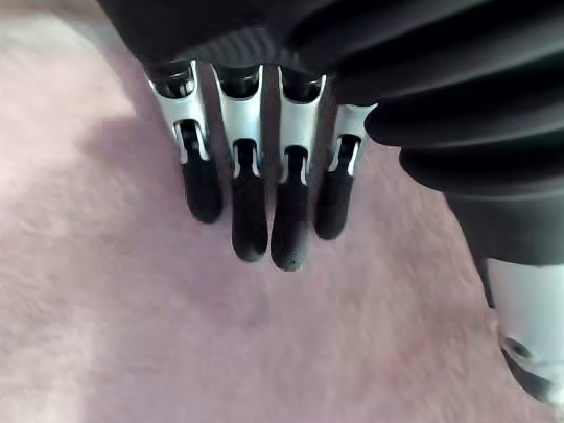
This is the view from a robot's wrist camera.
- camera-nearest of point (x=524, y=236) and point (x=244, y=285): Point (x=524, y=236).
- deeper of point (x=313, y=96) and point (x=544, y=247): Point (x=313, y=96).
- point (x=422, y=26) vs point (x=336, y=167) farther: Point (x=336, y=167).
- range to point (x=322, y=243): 16.2 centimeters.
